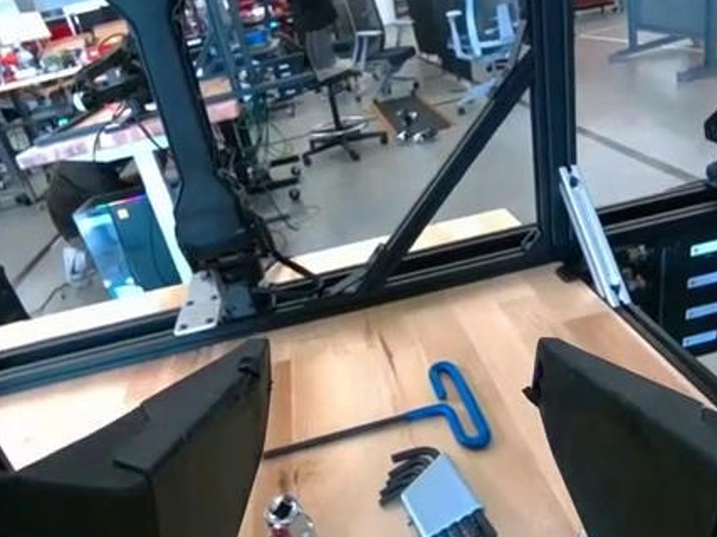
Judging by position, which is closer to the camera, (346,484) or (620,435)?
(620,435)

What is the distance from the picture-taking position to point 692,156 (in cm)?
278.2

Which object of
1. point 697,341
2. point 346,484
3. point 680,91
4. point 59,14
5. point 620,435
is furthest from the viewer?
point 59,14

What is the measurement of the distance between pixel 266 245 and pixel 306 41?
394.5 centimetres

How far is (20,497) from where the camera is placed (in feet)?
0.126

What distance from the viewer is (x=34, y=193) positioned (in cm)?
485.6

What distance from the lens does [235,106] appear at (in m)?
1.896

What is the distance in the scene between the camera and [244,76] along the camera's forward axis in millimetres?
1990

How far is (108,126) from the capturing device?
77.06 inches

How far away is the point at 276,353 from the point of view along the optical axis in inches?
22.65

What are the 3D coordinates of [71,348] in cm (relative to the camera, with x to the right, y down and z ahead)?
(-34.2, 9.5, 64.6)

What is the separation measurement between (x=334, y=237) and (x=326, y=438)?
2.476 meters

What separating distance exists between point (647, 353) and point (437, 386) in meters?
0.180

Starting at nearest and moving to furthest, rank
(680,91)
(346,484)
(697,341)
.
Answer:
(346,484), (697,341), (680,91)

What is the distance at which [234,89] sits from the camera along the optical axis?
1915mm

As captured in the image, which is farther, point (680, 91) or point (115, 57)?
point (680, 91)

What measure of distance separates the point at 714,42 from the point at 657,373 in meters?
4.294

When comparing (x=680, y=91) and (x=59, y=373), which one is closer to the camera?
(x=59, y=373)

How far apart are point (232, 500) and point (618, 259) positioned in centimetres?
62.9

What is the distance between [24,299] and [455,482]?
3297 millimetres

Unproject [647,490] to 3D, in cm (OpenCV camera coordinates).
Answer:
(3.9, 3.0, 7.2)

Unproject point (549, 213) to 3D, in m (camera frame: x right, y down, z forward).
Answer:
(0.210, -0.060, 0.594)

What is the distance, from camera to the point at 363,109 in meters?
4.796
